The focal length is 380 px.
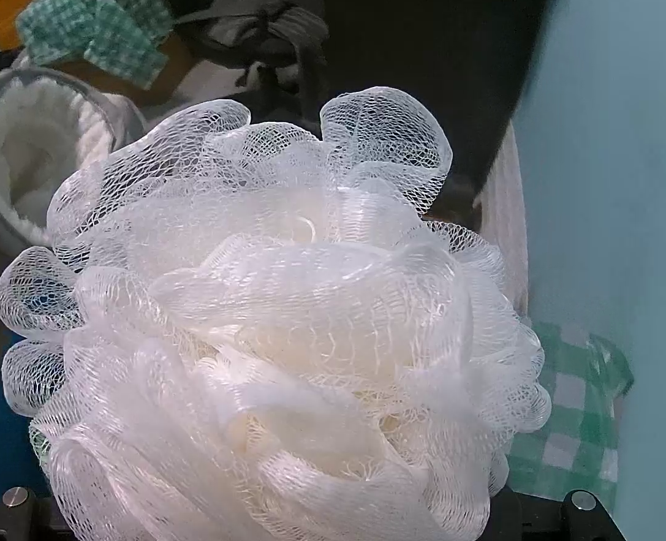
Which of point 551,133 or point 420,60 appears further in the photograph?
point 420,60

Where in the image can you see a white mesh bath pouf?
(279, 380)

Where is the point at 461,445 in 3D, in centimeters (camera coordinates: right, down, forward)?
(2.6, 3.3, 6.5)

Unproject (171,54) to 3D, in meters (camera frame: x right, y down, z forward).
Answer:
(-0.767, -1.106, 1.541)

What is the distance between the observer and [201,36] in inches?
37.40

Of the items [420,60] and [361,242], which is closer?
[361,242]

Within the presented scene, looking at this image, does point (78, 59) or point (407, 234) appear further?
point (78, 59)

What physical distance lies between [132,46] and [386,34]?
1.092 meters

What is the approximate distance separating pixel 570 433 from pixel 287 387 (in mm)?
334

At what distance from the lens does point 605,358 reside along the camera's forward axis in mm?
303

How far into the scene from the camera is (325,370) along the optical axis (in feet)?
0.232

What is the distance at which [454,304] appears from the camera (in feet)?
0.254

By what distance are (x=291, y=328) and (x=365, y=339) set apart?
0.048 feet

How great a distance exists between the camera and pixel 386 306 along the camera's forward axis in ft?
0.247

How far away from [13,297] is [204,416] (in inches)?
2.69

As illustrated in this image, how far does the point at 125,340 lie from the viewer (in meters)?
0.068

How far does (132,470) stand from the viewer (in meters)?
0.054

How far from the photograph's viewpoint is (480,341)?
83 mm
